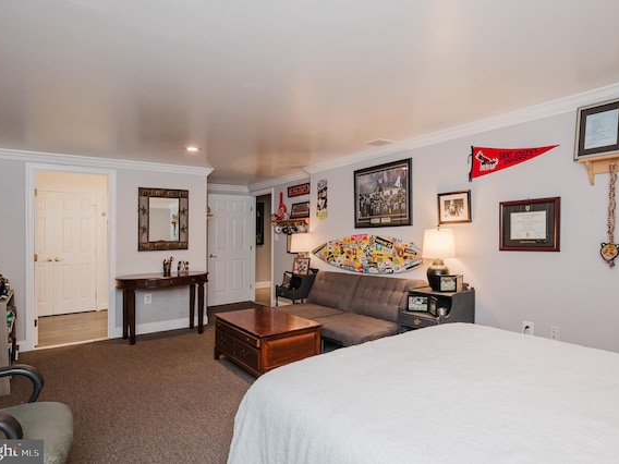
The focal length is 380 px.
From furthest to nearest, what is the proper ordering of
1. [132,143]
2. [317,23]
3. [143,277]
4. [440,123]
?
[143,277]
[132,143]
[440,123]
[317,23]

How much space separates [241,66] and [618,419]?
2331 mm

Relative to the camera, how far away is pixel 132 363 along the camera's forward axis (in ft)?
12.9

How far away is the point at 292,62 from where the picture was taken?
2194mm

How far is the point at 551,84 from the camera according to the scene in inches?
98.0

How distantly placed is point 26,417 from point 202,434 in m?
1.07

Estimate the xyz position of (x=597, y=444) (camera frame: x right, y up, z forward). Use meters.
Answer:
(0.79, -0.58, 1.02)

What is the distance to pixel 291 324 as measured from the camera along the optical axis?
3.55 m

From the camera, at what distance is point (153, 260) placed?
5232 mm

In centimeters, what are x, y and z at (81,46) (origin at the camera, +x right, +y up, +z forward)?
(-118, 96, 200)

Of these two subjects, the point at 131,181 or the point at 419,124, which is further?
the point at 131,181

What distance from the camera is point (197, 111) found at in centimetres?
301

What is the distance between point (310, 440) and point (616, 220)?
258 cm

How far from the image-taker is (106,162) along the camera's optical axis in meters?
4.83

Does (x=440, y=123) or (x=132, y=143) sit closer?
(x=440, y=123)

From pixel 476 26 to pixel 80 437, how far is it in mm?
3310

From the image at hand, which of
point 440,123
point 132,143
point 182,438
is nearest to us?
point 182,438

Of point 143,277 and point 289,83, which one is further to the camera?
point 143,277

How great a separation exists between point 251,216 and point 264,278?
5.61 ft

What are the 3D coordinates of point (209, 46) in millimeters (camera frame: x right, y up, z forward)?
(-520, 971, 1999)

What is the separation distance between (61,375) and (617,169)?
4836 millimetres

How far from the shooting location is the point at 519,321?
3.07 meters

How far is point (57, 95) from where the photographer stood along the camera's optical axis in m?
2.68
